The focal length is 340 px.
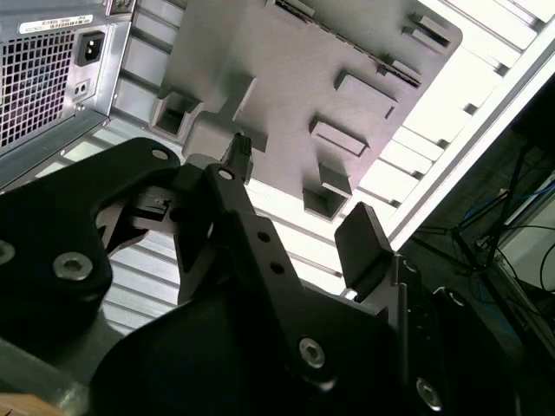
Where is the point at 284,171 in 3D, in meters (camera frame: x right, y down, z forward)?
(0.008, -0.036, 0.358)

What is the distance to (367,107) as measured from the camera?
1.020 ft

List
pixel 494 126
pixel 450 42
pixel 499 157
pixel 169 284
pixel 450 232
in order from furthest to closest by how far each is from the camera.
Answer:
pixel 450 232 > pixel 499 157 > pixel 169 284 > pixel 494 126 > pixel 450 42

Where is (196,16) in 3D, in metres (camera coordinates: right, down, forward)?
(-0.067, -0.160, 0.286)

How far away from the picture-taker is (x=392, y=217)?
1.284 ft

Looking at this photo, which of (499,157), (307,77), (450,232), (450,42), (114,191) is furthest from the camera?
(450,232)

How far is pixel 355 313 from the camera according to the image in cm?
8.8

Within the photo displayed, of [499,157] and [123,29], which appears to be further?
[499,157]

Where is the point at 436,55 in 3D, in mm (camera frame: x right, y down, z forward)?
(138, -129, 293)

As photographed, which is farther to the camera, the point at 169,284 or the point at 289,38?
the point at 169,284

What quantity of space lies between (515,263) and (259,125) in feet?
4.376

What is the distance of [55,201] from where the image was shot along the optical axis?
73mm

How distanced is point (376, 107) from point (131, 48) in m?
0.227

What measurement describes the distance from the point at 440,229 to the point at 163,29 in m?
1.265

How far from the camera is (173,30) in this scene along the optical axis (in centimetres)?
29.8

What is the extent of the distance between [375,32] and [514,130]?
1092 millimetres

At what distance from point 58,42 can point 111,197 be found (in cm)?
20.7

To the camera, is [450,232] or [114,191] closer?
[114,191]

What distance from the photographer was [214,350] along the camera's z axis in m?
0.064

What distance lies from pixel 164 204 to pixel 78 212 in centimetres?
3.5

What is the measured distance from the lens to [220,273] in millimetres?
95

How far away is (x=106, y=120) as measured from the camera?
33.1cm

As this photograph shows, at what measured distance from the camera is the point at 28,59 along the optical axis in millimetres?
204
